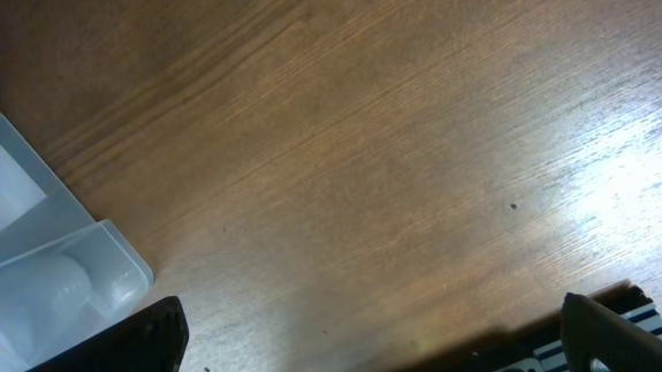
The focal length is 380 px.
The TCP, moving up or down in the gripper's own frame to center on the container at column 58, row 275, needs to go 14.5 centimeters down.
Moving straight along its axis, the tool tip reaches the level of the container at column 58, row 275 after 19.4 centimeters.
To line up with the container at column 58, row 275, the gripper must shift left.
